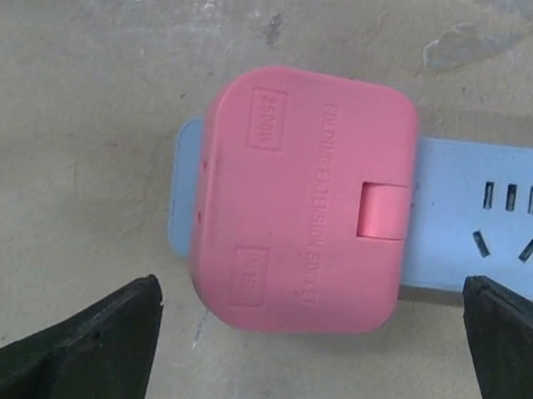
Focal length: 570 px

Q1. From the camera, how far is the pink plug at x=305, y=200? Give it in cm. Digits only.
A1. 13.8

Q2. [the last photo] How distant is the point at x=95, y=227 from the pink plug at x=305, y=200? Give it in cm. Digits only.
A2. 9.8

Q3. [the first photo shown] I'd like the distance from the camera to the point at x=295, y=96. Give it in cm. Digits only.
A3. 13.6

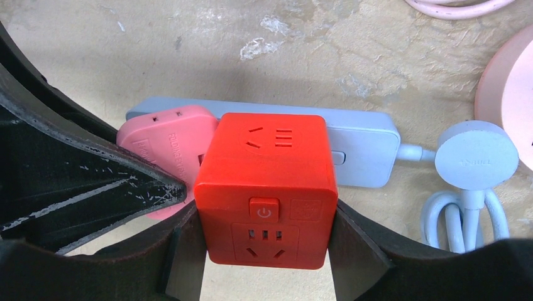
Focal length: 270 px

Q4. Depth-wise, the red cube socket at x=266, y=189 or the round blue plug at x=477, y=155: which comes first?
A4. red cube socket

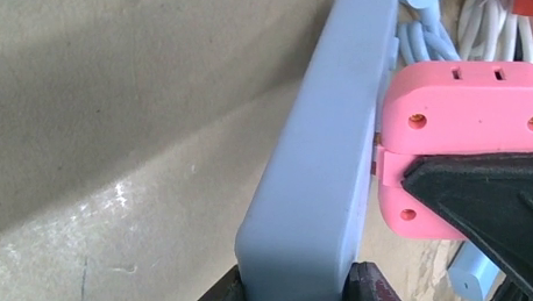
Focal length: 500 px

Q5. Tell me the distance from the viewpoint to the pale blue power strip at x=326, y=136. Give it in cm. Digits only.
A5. 14.7

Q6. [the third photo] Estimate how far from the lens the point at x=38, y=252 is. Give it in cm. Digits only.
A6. 17.3

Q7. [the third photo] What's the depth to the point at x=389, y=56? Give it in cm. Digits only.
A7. 19.5

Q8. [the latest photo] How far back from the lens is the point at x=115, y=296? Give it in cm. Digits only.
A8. 19.4

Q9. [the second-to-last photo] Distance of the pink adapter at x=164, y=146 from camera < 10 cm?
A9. no

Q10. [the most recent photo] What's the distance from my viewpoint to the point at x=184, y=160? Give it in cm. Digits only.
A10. 20.7

